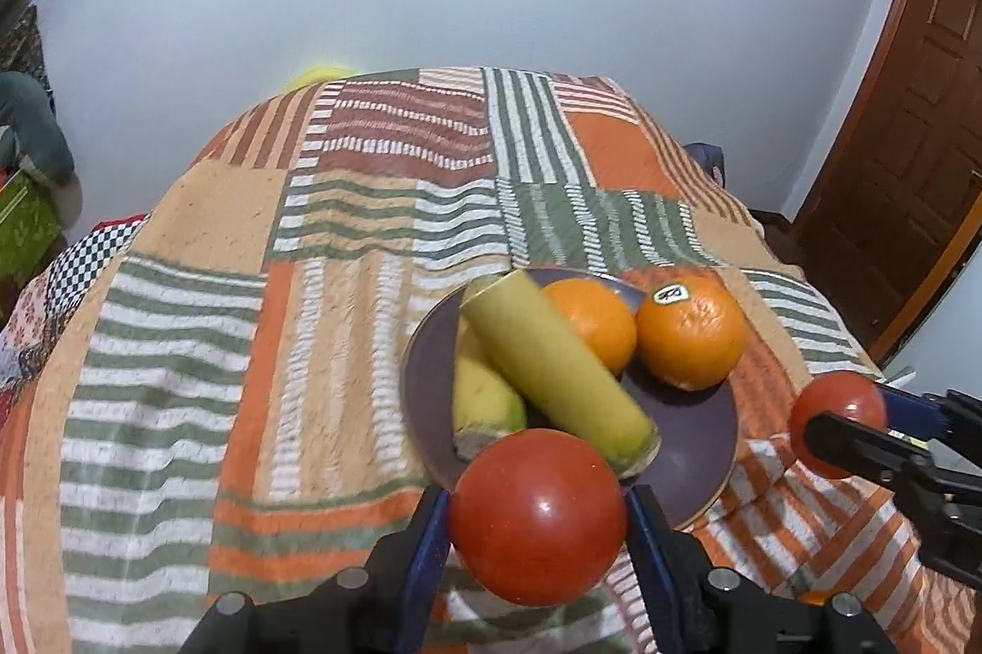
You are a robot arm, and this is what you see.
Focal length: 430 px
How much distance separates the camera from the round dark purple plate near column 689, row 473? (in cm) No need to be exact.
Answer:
Around 22 cm.
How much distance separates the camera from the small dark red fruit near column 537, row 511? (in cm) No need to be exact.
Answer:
Around 10 cm.
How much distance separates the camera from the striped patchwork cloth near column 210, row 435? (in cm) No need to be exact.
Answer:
Around 18 cm.
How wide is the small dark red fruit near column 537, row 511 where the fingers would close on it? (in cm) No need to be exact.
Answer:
Around 5 cm.
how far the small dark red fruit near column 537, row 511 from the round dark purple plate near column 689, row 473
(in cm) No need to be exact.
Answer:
Around 14 cm.
